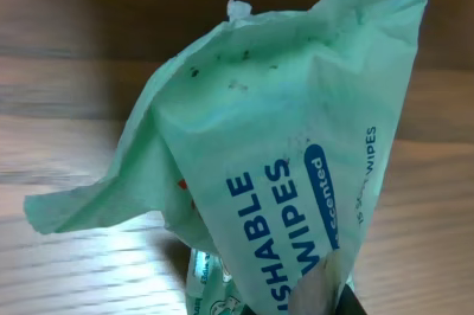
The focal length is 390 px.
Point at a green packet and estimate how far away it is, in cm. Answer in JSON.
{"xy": [258, 134], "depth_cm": 7.2}
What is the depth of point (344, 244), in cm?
8.2
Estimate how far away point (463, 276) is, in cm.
13.8
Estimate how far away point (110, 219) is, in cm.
7.4
